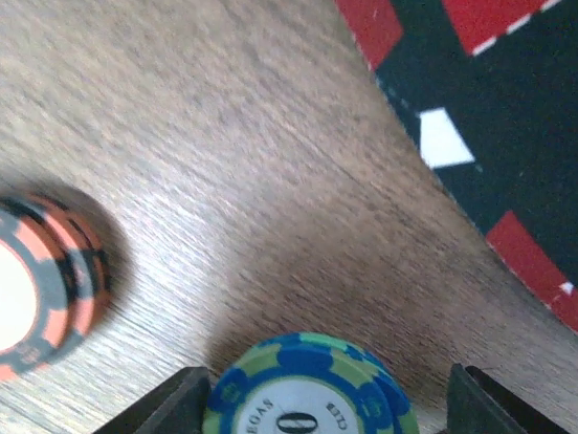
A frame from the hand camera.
Pointing the fingers straight at the salmon-and-grey chip at (31, 290) calls for a shift of 6 cm left and 3 cm up.
The camera is separated from the salmon-and-grey chip at (31, 290) by 8 cm.
